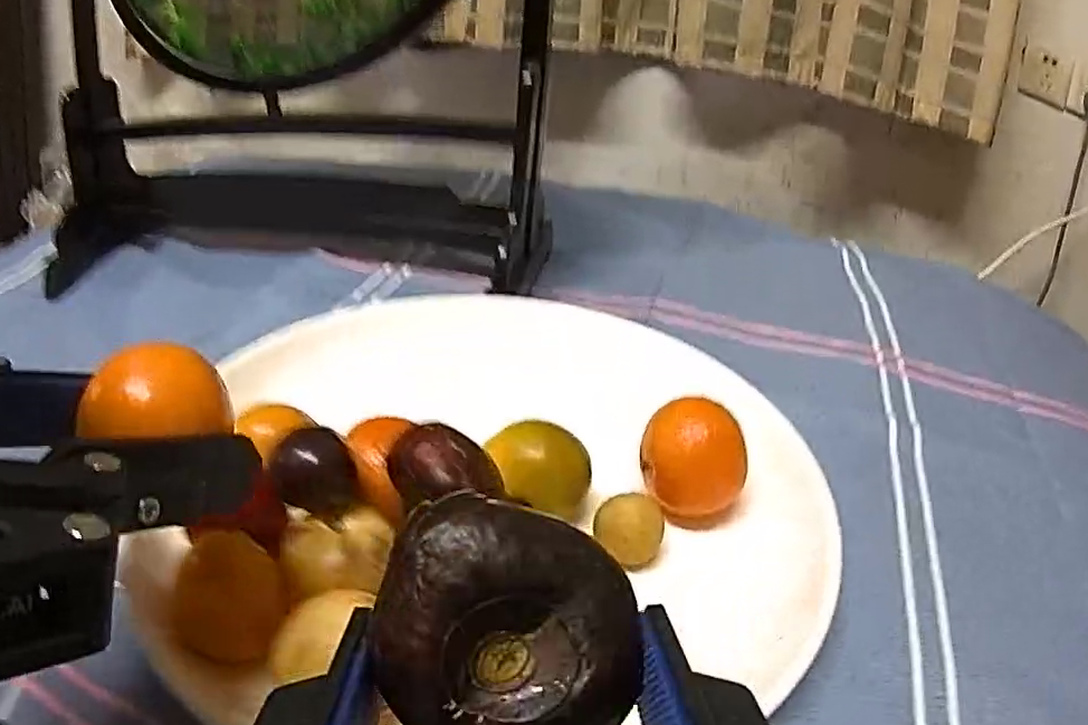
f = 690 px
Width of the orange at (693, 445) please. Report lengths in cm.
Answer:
Something like 3.9 centimeters.
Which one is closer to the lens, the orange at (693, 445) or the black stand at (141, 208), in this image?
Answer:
Should be the orange.
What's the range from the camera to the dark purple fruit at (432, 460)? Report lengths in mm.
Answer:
It's roughly 195 millimeters from the lens.
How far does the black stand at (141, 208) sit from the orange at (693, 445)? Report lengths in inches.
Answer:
My estimate is 17.8 inches.
